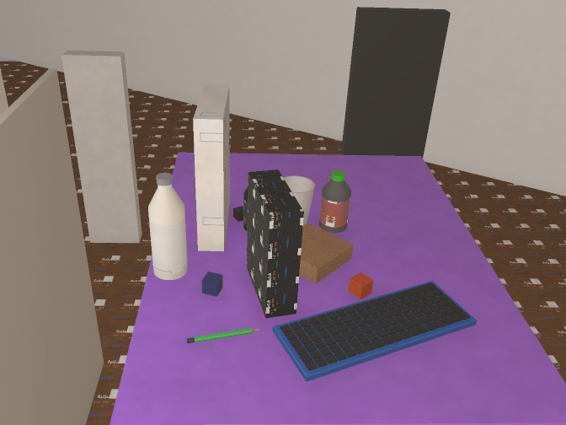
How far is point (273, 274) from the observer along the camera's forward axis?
992 mm

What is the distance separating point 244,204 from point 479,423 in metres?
0.66

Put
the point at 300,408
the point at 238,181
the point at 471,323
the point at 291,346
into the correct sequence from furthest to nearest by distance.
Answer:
the point at 238,181 > the point at 471,323 > the point at 291,346 > the point at 300,408

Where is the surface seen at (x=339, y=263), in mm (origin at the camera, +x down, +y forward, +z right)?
(108, 1185, 120)

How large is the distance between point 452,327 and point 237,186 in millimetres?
685

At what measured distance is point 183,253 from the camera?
1.11 metres

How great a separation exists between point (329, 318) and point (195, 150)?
413 mm

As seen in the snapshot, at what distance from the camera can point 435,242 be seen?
1294mm

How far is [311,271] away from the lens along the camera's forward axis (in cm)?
113.4

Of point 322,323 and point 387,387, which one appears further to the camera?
point 322,323

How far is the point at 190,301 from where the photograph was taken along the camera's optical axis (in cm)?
107.1

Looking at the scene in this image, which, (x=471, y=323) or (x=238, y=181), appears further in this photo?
(x=238, y=181)

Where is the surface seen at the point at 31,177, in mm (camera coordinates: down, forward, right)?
(-85, 1346, -612)

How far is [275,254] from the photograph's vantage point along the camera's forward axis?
0.97 metres

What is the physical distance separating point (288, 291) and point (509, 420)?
0.41m

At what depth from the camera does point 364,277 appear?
3.636 feet

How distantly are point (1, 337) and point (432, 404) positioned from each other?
89.1 cm

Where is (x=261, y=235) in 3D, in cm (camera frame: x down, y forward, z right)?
(4.2, 100.3, -3.9)

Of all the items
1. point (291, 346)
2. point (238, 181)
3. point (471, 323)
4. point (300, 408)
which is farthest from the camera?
point (238, 181)

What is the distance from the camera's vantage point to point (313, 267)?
1.12 m

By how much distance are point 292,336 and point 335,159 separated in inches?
30.97

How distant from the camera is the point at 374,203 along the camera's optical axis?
143.8 centimetres
